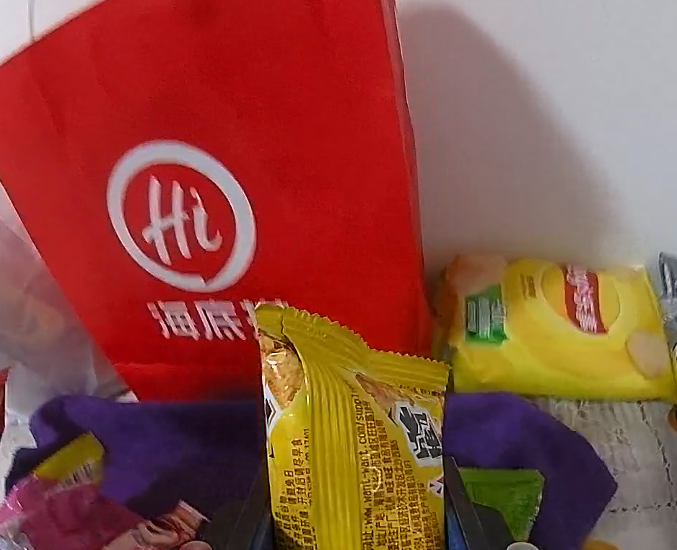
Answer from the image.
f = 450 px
[request] Range to the yellow crinkle-edged snack packet at (358, 486) in centimeters? Just the number.
[reply] 8.0
[request] How far into the scene is the pink wrapper at (76, 515), counting from the camera in centimeters? Just the number.
[reply] 18.7
[request] what depth is the yellow crisp bag at (560, 335) at
Answer in centimeters. Just the number.
[reply] 25.4
